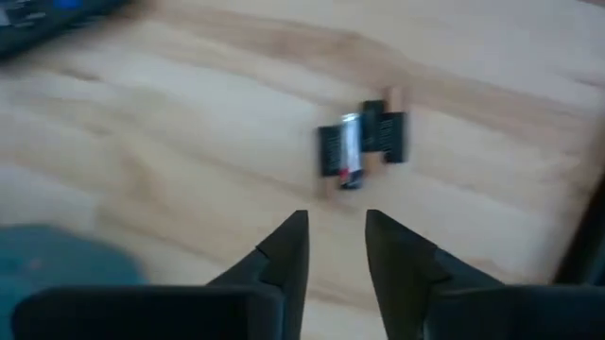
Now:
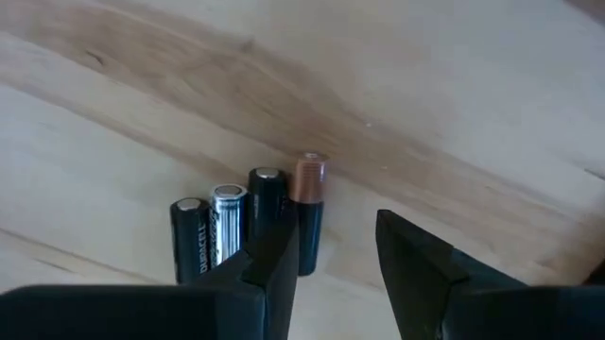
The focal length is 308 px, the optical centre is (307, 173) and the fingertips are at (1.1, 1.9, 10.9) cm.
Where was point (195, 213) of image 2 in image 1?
[329, 130]
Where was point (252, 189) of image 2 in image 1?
[364, 110]
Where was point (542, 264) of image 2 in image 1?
[568, 154]
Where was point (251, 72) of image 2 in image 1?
[357, 49]
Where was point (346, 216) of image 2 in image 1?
[421, 129]
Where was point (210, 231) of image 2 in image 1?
[340, 139]
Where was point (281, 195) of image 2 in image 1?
[380, 113]
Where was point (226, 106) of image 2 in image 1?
[344, 69]
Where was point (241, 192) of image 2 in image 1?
[356, 115]
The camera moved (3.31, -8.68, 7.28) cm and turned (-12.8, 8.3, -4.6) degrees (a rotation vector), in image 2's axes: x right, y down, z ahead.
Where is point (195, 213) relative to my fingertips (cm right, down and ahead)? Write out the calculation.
Match in image 1: (329, 130)
Lens distortion: small
With the camera's turn undone = (329, 130) rotated by (12.8, -8.3, 4.6) degrees = (291, 57)
Parallax in y = 57 - 213 = -156 px
Pixels from centre = 57 - 173 = -116 px
Depth = (focal length * move down - pixels from centre * move ahead) / parallax = (308 * (-8.68) - (-116) * 7.28) / (-156) = (-2673.44 - (-844.48)) / (-156) = -1828.96 / (-156) = 11.7 cm
Right of the camera = (x - centre x) * depth / focal length = (195 - 307) * 11.7 / 308 = -4.3 cm
Down from the camera = (y - centre y) * depth / focal length = (213 - 173) * 11.7 / 308 = 1.5 cm
From the fingertips = (right, down, depth) - fingertips = (-4.3, 1.5, 11.7) - (1.1, 1.9, 10.9) = (-5.4, -0.4, 0.8) cm
Between the fingers? no
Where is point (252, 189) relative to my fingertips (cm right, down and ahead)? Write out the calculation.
Match in image 1: (364, 110)
Lens distortion: small
With the camera's turn undone = (364, 110) rotated by (12.8, -8.3, 4.6) degrees = (329, 39)
Parallax in y = 39 - 189 = -150 px
Pixels from centre = 39 - 173 = -134 px
Depth = (focal length * move down - pixels from centre * move ahead) / parallax = (308 * (-8.68) - (-134) * 7.28) / (-150) = (-2673.44 - (-975.52)) / (-150) = -1697.92 / (-150) = 11.3 cm
Right of the camera = (x - centre x) * depth / focal length = (252 - 307) * 11.3 / 308 = -2.0 cm
Down from the camera = (y - centre y) * depth / focal length = (189 - 173) * 11.3 / 308 = 0.6 cm
From the fingertips = (right, down, depth) - fingertips = (-2.0, 0.6, 11.3) - (1.1, 1.9, 10.9) = (-3.1, -1.3, 0.4) cm
Between the fingers? maybe
